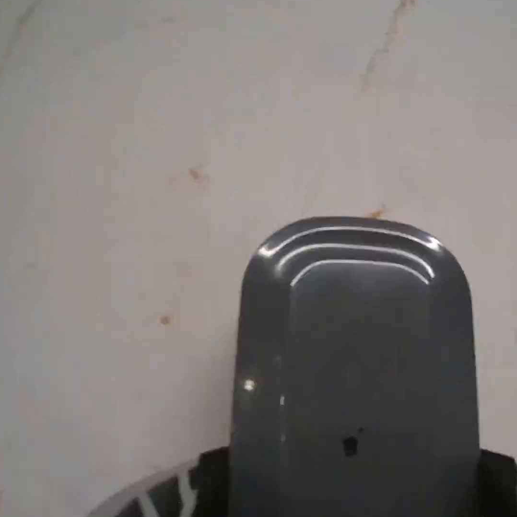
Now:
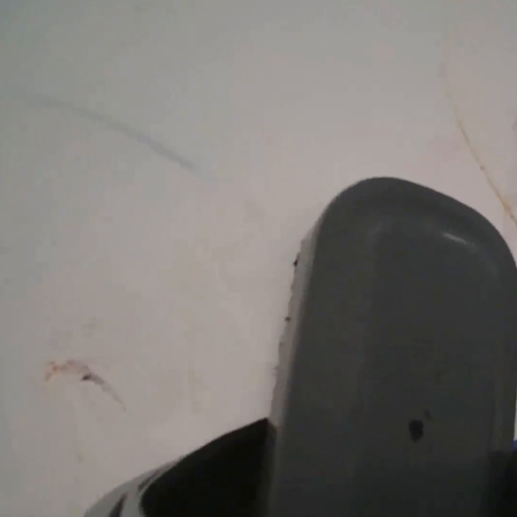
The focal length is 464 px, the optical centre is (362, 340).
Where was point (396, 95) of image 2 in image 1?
out of view
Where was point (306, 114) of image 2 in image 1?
out of view
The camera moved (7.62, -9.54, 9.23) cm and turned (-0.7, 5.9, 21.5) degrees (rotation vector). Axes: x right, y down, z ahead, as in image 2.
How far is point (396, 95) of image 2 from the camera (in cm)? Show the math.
Match in image 1: out of view, so can't triangulate
Depth by eye ≈ 13.1 cm
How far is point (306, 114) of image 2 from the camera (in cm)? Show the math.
Match in image 1: out of view, so can't triangulate
Depth by eye ≈ 11.8 cm
